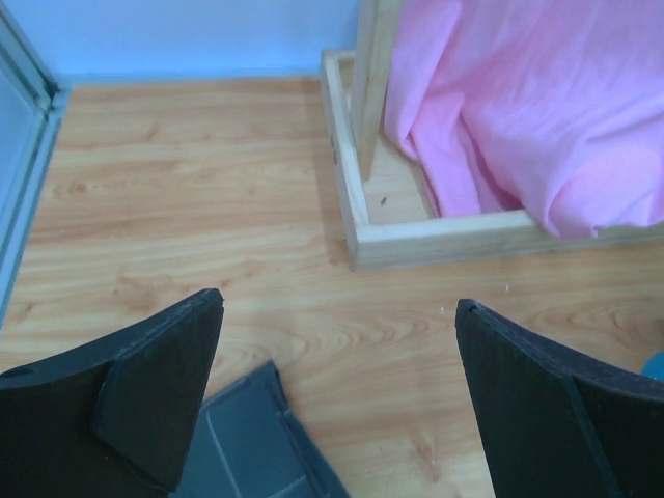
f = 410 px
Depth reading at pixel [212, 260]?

362 mm

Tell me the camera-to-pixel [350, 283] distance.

356 mm

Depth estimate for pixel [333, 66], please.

413 mm

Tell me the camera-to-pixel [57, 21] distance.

433 mm

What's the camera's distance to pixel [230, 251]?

367 mm

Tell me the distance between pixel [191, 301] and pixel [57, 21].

477 mm

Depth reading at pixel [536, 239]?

354 mm

